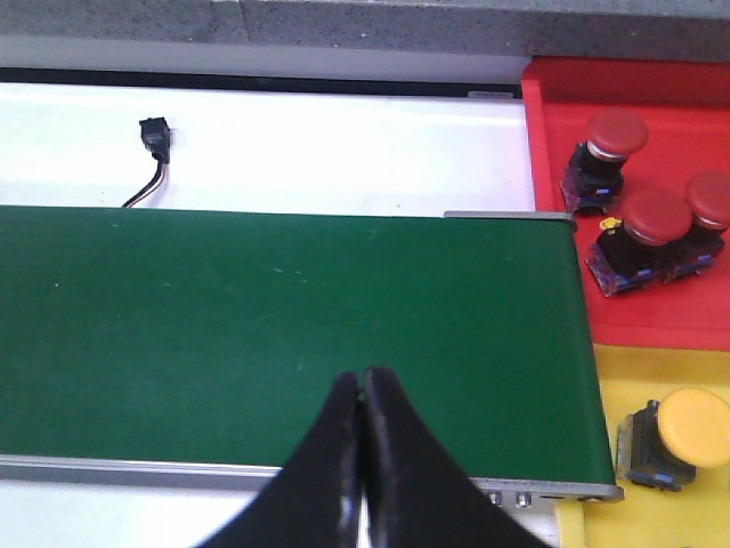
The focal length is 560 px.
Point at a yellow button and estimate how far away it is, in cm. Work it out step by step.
Position in the image: (692, 416)
Edges: (693, 388), (693, 465)
Size in the image = 465 - 388 = 77 px
Real size ~ 3.6 cm
Depth = focal length * real size / size in the image = 560 * 3.6 / 77 = 26.2 cm
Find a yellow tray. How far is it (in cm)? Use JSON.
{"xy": [690, 518], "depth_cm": 31.1}
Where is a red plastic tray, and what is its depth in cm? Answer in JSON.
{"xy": [680, 97], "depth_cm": 45.5}
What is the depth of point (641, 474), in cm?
30.3
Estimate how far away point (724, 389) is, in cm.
34.6
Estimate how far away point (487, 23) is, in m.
0.406
